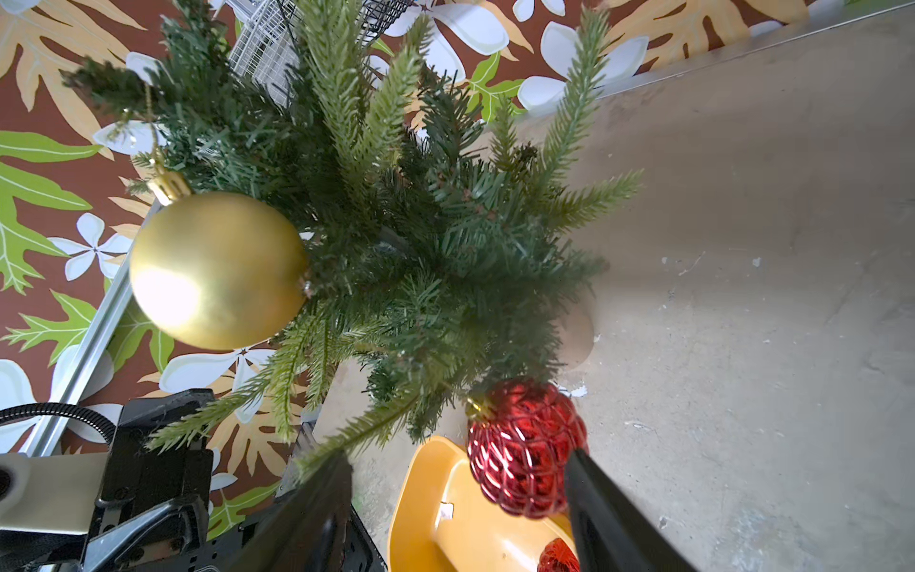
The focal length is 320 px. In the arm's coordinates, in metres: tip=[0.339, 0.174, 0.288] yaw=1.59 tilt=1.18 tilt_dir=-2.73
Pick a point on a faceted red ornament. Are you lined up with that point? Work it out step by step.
Faceted red ornament: pixel (522, 444)
Spot straight below the gripper: (543, 477)
Offset right in the image ~ -0.004 m
Offset up in the image ~ 0.010 m
Image right, in the arm's axes = (cos(yaw), sin(yaw)) = (cos(1.59), sin(1.59)) = (-0.019, 1.000)
Image up, in the arm's axes = (-sin(yaw), cos(yaw)) = (-1.000, -0.019)
Move = offset right * image right + offset up * image up = -0.004 * (-0.019, 1.000) + 0.010 * (-1.000, -0.019) = (-0.010, -0.004) m
Goal = tip + move = (0.339, 0.174) + (-0.010, -0.004) = (0.329, 0.170) m
Length of the move = sqrt((-0.010)**2 + (-0.004)**2) = 0.011 m
Lined up (within 0.02 m)? 0.011 < 0.02, so yes
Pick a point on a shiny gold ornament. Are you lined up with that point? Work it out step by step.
Shiny gold ornament: pixel (217, 255)
Spot straight below the gripper: (543, 477)
Offset right in the image ~ -0.047 m
Offset up in the image ~ 0.058 m
Image right, in the arm's axes = (cos(yaw), sin(yaw)) = (cos(1.59), sin(1.59)) = (-0.019, 1.000)
Image up, in the arm's axes = (-sin(yaw), cos(yaw)) = (-1.000, -0.019)
Move = offset right * image right + offset up * image up = -0.047 * (-0.019, 1.000) + 0.058 * (-1.000, -0.019) = (-0.057, -0.048) m
Goal = tip + move = (0.339, 0.174) + (-0.057, -0.048) = (0.282, 0.126) m
Length of the move = sqrt((-0.057)**2 + (-0.048)**2) = 0.075 m
Lined up (within 0.02 m)? 0.075 >= 0.02, so no
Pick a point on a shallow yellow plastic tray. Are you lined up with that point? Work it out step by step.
Shallow yellow plastic tray: pixel (452, 533)
Spot straight below the gripper: (543, 477)
Offset right in the image ~ -0.265 m
Offset up in the image ~ -0.040 m
Image right, in the arm's axes = (cos(yaw), sin(yaw)) = (cos(1.59), sin(1.59)) = (-0.019, 1.000)
Image up, in the arm's axes = (-sin(yaw), cos(yaw)) = (-1.000, -0.019)
Move = offset right * image right + offset up * image up = -0.265 * (-0.019, 1.000) + (-0.040) * (-1.000, -0.019) = (0.045, -0.264) m
Goal = tip + move = (0.339, 0.174) + (0.045, -0.264) = (0.384, -0.090) m
Length of the move = sqrt(0.045**2 + (-0.264)**2) = 0.268 m
Lined up (within 0.02 m)? 0.268 >= 0.02, so no
